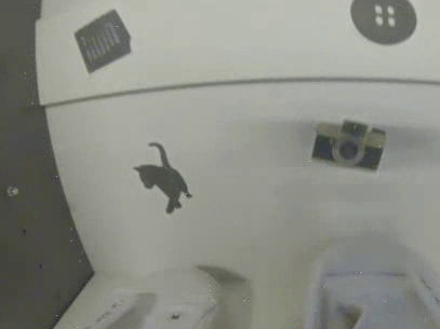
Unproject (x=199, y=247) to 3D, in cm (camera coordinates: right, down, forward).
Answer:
(-1.6, 6.7, 24.9)

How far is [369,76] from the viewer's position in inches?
7.42

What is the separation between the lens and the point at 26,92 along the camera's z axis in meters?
0.215

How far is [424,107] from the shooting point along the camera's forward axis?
0.187 m

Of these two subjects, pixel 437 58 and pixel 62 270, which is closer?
pixel 437 58

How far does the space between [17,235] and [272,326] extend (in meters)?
0.182

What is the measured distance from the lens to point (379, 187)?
0.687 ft

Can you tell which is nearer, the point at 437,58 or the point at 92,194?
the point at 437,58

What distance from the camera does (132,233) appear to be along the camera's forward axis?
0.256 m

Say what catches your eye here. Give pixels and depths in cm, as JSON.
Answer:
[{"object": "back panel", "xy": [291, 161], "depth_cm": 21.5}, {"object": "button", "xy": [383, 17], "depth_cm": 17.5}, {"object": "black cat", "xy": [165, 178], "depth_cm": 23.5}]

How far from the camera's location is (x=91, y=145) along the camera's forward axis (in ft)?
0.778

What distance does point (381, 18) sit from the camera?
17.6 cm

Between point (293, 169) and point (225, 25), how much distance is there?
11.1 cm

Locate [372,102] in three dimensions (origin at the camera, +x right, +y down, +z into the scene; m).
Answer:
(0.088, -0.044, 0.193)

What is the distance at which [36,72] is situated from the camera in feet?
0.738

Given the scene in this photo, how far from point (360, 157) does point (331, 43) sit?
3.25 inches

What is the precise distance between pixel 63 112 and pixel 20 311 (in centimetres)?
15.2
